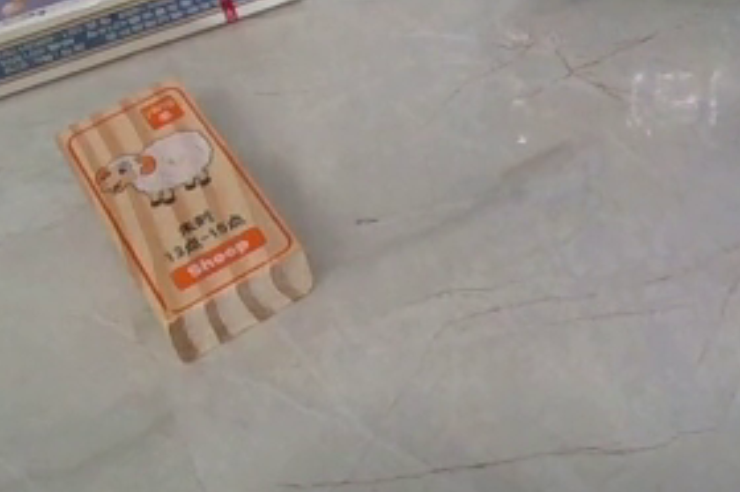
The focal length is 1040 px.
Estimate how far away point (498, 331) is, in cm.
19.1
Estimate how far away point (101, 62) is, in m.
0.250
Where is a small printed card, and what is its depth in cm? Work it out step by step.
Location: (212, 257)
Opposite edges: (121, 250), (247, 177)
Size in pixels = √((247 - 121)² + (250 - 177)²) = 146 px
Real size ≈ 2.7 cm
Distance from the camera = focal length × real size / size in pixels = 1040 × 2.7 / 146 = 19.2 cm
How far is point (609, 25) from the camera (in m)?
0.241
